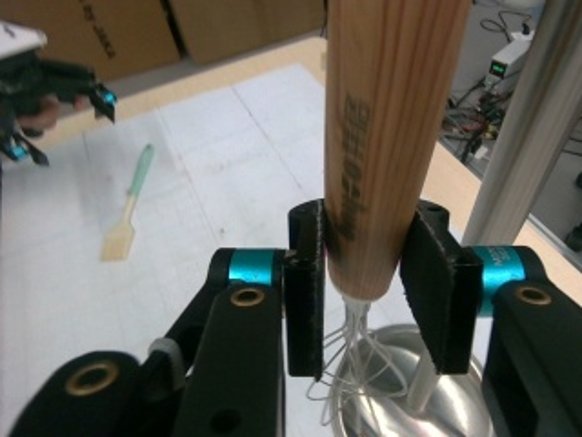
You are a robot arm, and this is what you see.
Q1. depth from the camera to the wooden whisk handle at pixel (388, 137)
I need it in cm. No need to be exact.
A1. 7

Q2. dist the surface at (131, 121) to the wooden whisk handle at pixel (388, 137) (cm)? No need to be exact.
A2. 67

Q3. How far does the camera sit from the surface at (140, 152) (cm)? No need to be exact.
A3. 61

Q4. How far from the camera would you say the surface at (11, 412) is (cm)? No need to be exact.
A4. 39

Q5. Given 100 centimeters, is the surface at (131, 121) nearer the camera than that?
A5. yes

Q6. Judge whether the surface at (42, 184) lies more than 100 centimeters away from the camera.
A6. no

